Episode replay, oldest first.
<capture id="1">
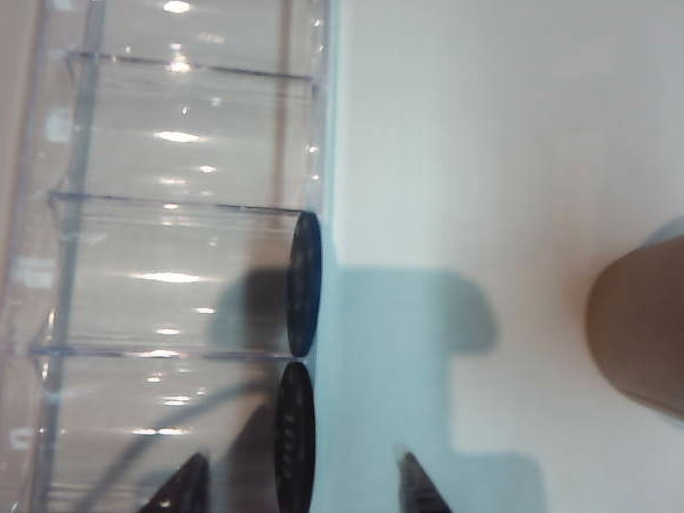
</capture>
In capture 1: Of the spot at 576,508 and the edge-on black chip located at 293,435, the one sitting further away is the spot at 576,508.
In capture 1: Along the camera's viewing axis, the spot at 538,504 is 16.2 centimetres out.
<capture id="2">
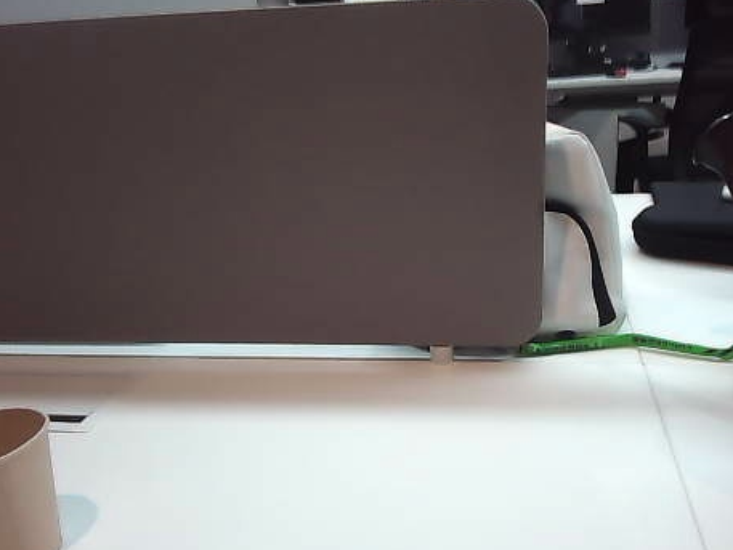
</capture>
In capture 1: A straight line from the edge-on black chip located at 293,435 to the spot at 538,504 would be 8.5 centimetres long.
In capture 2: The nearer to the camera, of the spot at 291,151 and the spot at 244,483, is the spot at 244,483.
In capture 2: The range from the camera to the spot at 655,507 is 49.2 centimetres.
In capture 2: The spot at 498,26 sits 61.2 centimetres from the camera.
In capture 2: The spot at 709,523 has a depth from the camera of 47.0 centimetres.
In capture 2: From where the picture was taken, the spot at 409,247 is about 69.6 centimetres away.
